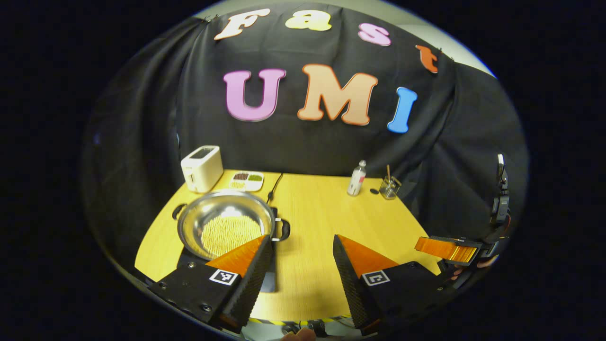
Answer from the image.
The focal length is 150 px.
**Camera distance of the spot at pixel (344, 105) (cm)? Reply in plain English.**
The spot at pixel (344, 105) appears at a camera distance of 58 cm.

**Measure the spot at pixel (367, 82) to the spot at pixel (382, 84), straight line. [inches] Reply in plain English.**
The segment joining the spot at pixel (367, 82) and the spot at pixel (382, 84) has a length of 3 in.

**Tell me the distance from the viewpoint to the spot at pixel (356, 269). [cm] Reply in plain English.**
The spot at pixel (356, 269) lies at roughly 8 cm from the camera.

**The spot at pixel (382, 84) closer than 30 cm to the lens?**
No.

